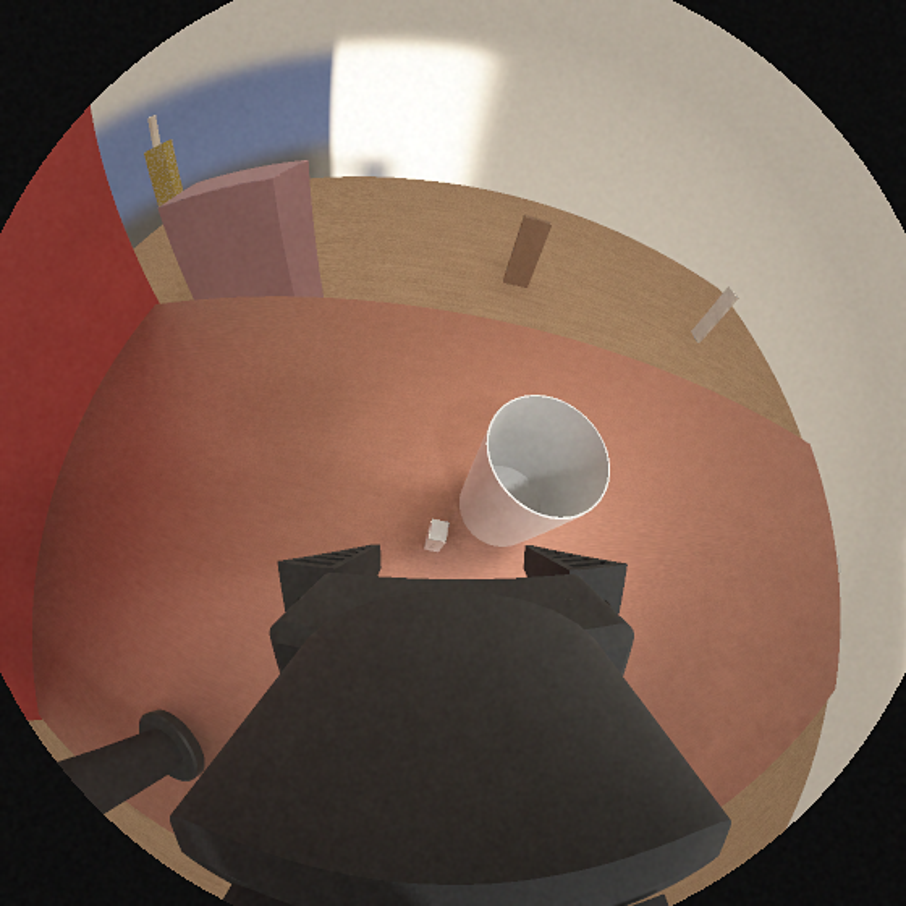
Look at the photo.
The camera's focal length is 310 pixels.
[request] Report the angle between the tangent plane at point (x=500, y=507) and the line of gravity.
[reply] About 1°.
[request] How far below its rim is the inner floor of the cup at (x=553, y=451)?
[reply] About 0.125 meters.
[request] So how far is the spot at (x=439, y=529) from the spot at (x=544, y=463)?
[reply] About 0.128 meters.
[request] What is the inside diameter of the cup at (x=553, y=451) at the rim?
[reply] About 0.095 meters.
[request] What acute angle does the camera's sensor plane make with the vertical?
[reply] About 62°.
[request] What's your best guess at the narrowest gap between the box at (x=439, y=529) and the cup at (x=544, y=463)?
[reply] About 0.025 meters.
